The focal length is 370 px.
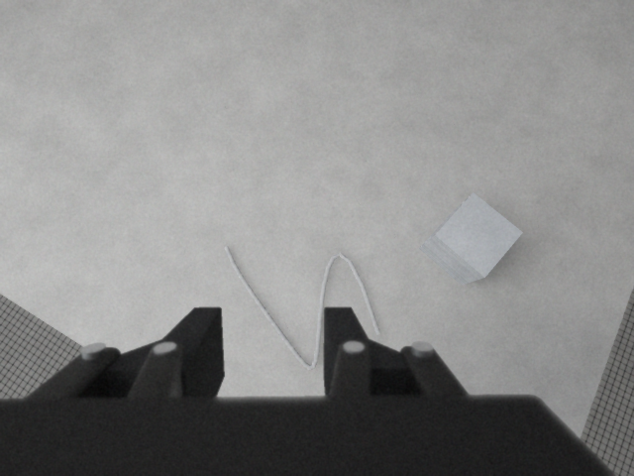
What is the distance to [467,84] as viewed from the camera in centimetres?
44.9

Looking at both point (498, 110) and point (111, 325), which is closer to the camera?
point (111, 325)

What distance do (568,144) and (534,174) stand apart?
57 millimetres

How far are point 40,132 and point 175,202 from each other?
7.45 inches

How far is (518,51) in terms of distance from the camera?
1.509 ft

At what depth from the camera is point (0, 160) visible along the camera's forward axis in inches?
16.90

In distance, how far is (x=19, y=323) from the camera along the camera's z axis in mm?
996

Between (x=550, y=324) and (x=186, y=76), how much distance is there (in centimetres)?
49.3

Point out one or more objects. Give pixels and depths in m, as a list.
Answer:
- cube [471,240]: 0.343 m

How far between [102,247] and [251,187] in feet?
0.563

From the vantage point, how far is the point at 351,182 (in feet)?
1.375

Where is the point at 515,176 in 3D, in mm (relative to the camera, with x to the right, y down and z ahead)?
(223, -70, 419)

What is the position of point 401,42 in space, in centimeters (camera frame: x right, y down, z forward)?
(10.5, -24.3, 46.5)

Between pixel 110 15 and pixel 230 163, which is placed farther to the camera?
pixel 110 15

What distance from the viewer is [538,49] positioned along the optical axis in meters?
0.461

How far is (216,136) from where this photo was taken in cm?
43.5

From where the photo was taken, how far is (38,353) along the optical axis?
97.7 centimetres

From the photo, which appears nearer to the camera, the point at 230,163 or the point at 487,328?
the point at 487,328
